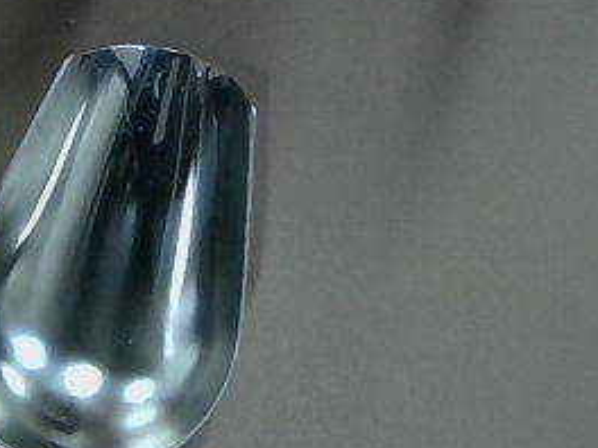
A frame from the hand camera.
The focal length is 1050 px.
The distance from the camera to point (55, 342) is 36.4 cm.
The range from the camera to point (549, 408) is 39.7 cm.
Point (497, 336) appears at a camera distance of 39.4 cm.
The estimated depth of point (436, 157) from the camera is 38.7 cm.
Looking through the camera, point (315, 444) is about 39.9 cm away.
